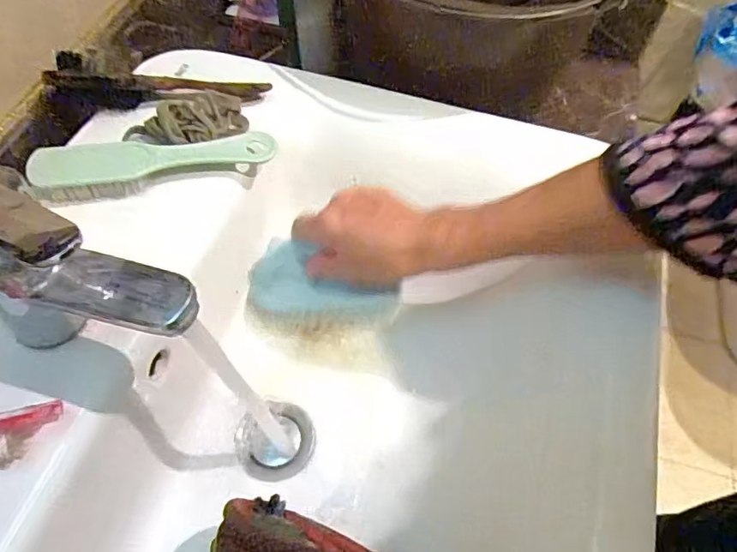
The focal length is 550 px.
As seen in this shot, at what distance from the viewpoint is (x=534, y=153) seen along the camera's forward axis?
43.6 centimetres

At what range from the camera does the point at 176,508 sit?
372 millimetres

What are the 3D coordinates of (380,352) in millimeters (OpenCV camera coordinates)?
(10, 62, 440)

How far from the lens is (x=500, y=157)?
0.440 m

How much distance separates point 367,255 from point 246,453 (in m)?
0.173

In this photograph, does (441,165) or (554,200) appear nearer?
(554,200)

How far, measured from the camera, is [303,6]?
1.558 feet

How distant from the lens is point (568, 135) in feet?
1.395

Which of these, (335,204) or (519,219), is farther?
(335,204)

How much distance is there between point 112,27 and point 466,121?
0.971 feet

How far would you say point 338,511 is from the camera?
1.242ft

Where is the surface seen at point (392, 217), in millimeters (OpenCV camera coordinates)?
(16, -40, 371)

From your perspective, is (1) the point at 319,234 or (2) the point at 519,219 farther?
(1) the point at 319,234

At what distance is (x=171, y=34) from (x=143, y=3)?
0.038 metres

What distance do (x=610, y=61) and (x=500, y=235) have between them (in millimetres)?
368

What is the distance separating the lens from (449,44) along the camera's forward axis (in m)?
0.533

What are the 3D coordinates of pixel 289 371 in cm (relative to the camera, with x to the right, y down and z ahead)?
(-6.4, 7.7, 44.0)

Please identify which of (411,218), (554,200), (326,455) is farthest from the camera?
(326,455)

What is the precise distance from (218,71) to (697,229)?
0.355 meters

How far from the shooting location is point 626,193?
29.7 centimetres

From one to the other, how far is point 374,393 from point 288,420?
0.070 meters

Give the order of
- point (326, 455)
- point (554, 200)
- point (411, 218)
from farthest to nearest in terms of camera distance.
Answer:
point (326, 455), point (411, 218), point (554, 200)

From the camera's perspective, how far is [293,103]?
0.429 metres
